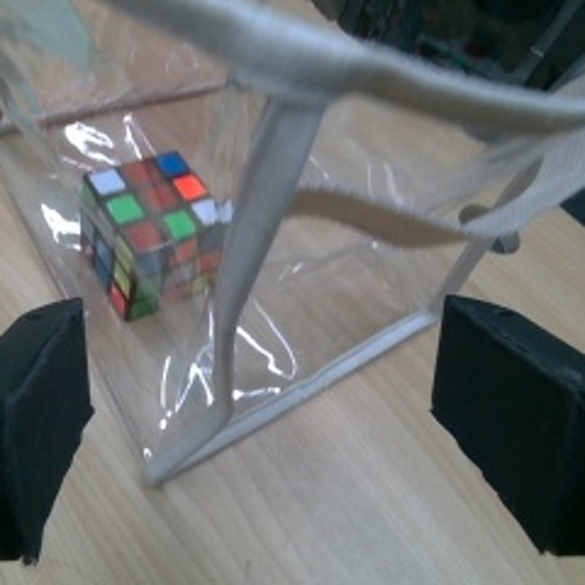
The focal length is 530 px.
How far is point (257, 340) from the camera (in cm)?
29.1
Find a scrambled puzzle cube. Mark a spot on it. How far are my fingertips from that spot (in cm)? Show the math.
Where the fingertips would meet: at (257, 323), depth ~ 11.2 cm
Scrambled puzzle cube: at (154, 220), depth ~ 24.8 cm
Forward = object depth - fingertip depth = 24.8 - 11.2 = 13.6 cm
Right of the fingertips ~ -3.7 cm
Down from the fingertips ~ -4.0 cm
Distance = sqrt(forward**2 + right**2 + down**2) = sqrt(13.6**2 + (-3.7)**2 + (-4.0)**2) = 14.7 cm
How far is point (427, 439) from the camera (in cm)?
27.9
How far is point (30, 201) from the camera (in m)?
0.312
